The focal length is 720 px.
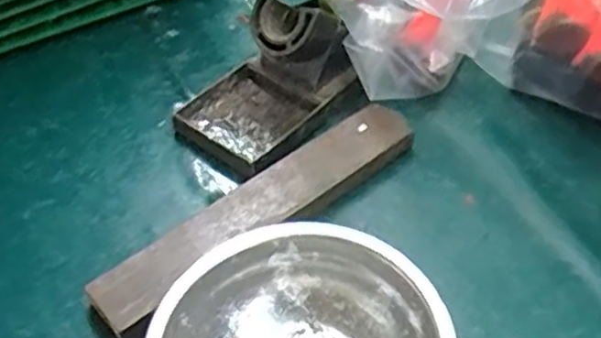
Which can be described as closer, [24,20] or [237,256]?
[237,256]

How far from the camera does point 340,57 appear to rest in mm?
438

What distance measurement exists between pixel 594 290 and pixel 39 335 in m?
0.275

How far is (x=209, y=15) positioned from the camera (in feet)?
1.726

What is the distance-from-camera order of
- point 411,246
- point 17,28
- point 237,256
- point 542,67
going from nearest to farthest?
point 237,256, point 411,246, point 542,67, point 17,28

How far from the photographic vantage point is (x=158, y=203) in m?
0.408

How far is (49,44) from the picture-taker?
1.667 feet

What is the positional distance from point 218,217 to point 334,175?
68 millimetres

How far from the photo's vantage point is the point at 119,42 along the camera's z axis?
0.511 metres

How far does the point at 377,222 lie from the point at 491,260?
63 millimetres

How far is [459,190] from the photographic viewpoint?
40.8 cm

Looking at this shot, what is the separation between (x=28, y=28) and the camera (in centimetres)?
50.3

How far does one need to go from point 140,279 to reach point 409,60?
20.5cm

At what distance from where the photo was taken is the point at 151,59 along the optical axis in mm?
491

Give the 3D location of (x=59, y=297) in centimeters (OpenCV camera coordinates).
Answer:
(-12.4, 6.6, 36.9)

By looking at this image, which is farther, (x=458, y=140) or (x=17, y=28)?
(x=17, y=28)

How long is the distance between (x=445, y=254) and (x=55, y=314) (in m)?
0.203

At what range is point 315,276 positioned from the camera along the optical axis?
351 mm

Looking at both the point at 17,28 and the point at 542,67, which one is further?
the point at 17,28

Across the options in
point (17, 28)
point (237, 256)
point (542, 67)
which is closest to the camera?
point (237, 256)

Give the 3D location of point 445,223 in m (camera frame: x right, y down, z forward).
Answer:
(0.079, 0.030, 0.392)

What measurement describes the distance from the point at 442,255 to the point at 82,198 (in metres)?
0.205

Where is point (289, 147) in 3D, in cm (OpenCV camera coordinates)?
(-0.6, -1.2, 41.6)
